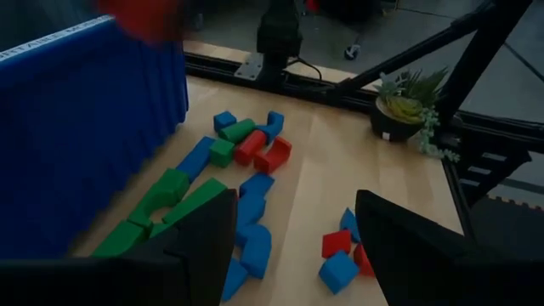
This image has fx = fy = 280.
Query: I'd like the distance from the camera to point <126, 211>. [cm] Use a full sentence.
Result: The camera is separated from point <126, 211> by 35.7 centimeters.
Query: Work out how far point <356, 155> is from the camera's viewpoint. [cm] Use a full sentence.
Result: The camera is separated from point <356, 155> by 49.4 centimeters.
Query: Could you tell me how far apart point <286, 190> and point <425, 144> really are in cm? Use a full sentence.
Result: Point <286, 190> and point <425, 144> sit about 29.0 centimeters from each other.
Query: What's the distance from my viewpoint to point <241, 67> in cm? Use a full sentence.
Result: Point <241, 67> is at a depth of 63.5 centimeters.
Query: What's the straight distance from point <241, 67> over to point <126, 211> in cm? Use a full sentence.
Result: A string stretched from point <241, 67> to point <126, 211> would measure 40.9 centimeters.
